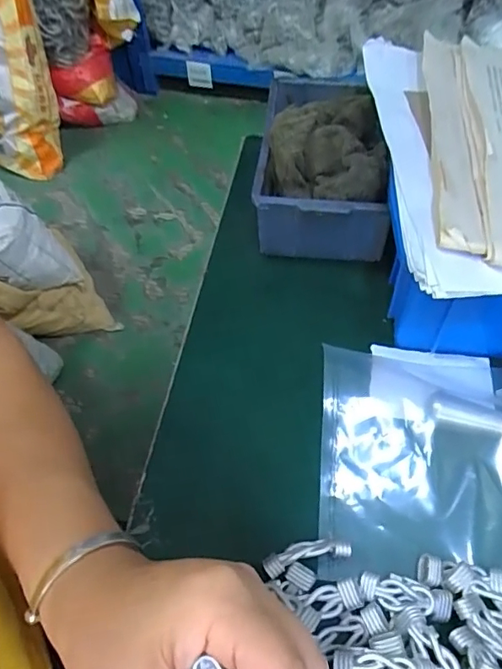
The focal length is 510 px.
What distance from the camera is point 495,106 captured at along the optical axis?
31.5 cm

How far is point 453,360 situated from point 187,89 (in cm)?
216.4

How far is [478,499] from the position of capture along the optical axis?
0.264 m

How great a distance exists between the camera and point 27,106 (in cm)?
198.2

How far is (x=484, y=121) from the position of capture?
0.304 meters

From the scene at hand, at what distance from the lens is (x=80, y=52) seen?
2191 millimetres

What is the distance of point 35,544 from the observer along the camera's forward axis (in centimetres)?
23.6

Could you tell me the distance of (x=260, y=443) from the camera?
0.301 meters

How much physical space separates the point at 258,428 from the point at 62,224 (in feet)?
5.227

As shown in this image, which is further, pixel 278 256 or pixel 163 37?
pixel 163 37

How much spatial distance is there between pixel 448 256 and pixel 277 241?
0.477ft

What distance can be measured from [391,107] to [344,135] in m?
0.055

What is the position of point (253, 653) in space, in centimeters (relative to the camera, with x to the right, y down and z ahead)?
(0.1, 11.0, 16.1)

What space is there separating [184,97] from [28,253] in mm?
1307

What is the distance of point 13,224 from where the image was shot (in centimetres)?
123.3

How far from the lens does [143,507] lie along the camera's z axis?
0.278 meters

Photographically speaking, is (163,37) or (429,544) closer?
(429,544)

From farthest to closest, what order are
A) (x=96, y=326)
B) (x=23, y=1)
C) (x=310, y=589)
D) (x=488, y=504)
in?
(x=23, y=1) → (x=96, y=326) → (x=488, y=504) → (x=310, y=589)

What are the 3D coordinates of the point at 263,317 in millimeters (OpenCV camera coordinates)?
(10, -10, 359)

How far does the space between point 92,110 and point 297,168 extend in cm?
207.4

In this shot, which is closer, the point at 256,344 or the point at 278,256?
the point at 256,344

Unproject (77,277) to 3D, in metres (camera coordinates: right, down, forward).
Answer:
(-0.418, -0.129, 1.319)

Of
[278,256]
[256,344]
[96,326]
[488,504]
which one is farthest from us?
[96,326]
